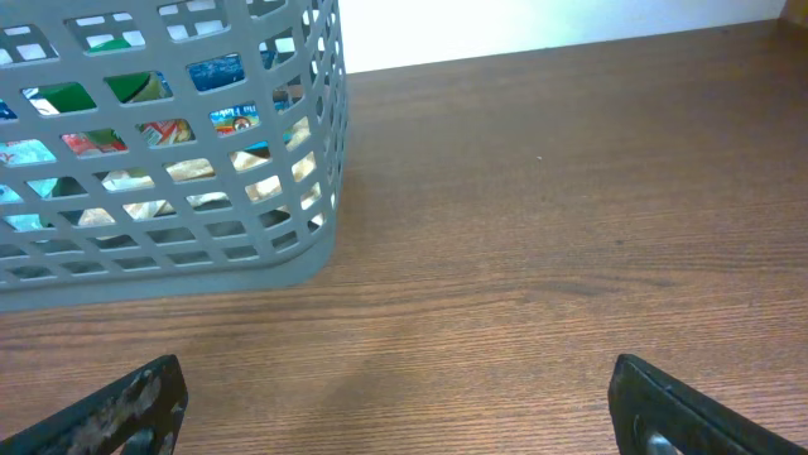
What's the spacing between the jaw tips and the basket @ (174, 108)?
=> The basket lies roughly 0.158 m from the fingertips.
